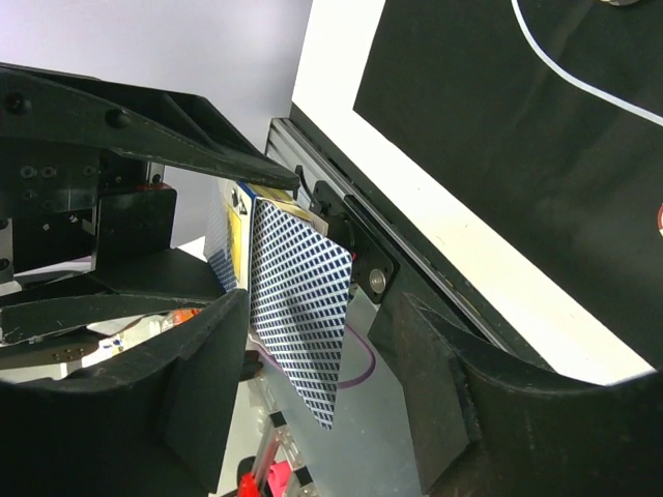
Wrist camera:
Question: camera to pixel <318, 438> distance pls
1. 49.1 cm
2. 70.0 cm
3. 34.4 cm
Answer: 2

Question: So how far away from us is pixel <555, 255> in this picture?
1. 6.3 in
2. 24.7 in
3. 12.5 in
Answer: 3

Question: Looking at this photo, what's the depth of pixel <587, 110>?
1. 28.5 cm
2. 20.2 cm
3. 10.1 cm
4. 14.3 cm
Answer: 1

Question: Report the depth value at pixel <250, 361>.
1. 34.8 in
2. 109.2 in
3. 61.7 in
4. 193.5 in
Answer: 1

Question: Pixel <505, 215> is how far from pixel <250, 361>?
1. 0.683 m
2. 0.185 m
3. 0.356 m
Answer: 1

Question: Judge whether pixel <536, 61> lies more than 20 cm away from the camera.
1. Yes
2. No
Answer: 1

